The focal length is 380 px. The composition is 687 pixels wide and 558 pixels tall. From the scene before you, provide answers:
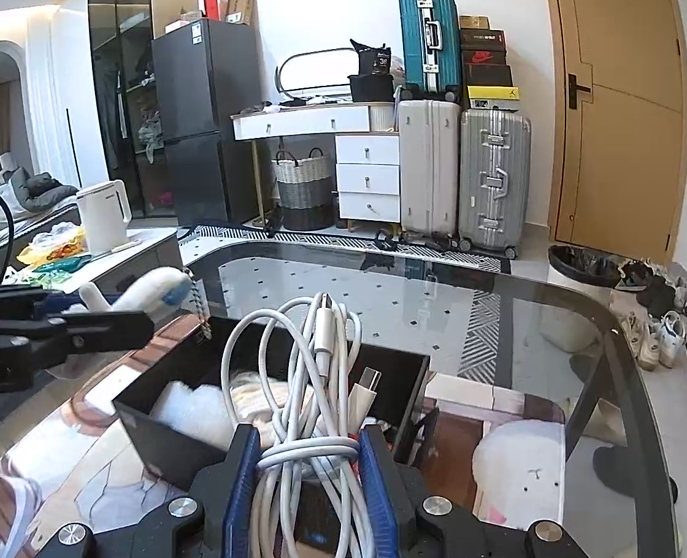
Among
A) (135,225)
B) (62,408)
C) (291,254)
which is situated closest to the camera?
(62,408)

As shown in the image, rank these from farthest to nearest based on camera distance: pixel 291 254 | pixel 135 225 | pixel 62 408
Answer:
pixel 135 225 → pixel 291 254 → pixel 62 408

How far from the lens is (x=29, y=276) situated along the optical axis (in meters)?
0.747

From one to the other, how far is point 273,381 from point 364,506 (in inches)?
7.60

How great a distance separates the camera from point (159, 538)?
5.5 cm

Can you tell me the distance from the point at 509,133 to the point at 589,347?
4.840 feet

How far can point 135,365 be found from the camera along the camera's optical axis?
1.145 ft

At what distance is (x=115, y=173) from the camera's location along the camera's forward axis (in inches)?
103.02

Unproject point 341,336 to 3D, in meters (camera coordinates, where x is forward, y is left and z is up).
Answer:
(0.128, 0.000, -0.020)

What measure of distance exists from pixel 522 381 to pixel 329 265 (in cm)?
37.6

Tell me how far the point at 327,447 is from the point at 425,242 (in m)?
1.940

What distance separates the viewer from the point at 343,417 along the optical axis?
0.109 meters

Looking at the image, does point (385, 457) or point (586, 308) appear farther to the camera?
point (586, 308)

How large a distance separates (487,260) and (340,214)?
912 mm

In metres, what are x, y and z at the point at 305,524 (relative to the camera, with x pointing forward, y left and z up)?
(0.170, 0.018, -0.131)

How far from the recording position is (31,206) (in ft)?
4.601

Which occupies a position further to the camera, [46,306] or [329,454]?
[46,306]

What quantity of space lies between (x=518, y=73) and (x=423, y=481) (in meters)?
2.365

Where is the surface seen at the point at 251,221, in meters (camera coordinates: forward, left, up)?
(2.472, 0.606, 0.401)

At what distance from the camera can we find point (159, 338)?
0.397m

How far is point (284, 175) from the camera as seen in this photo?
211.6 centimetres

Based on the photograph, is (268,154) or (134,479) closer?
(134,479)

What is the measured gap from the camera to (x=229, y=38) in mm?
1995
